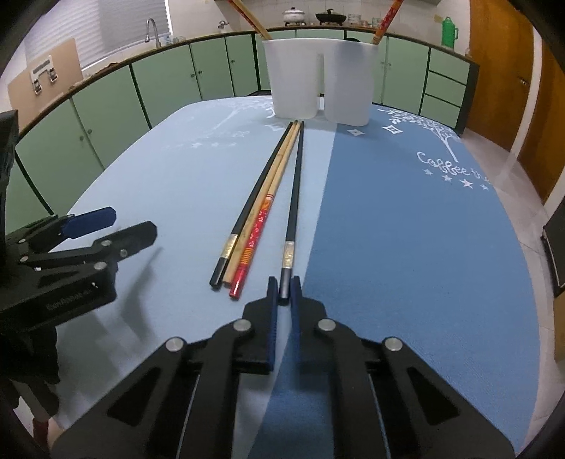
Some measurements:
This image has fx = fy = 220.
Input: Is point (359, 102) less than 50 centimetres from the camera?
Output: yes
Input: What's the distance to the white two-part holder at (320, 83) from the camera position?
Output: 24.1 centimetres
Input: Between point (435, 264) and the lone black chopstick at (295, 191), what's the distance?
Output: 12.6 centimetres
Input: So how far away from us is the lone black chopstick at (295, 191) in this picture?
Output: 17.7 centimetres
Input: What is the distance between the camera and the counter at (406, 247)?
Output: 13.9 centimetres
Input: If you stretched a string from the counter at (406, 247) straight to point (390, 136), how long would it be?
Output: 18.3 centimetres
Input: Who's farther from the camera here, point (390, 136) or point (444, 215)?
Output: point (390, 136)
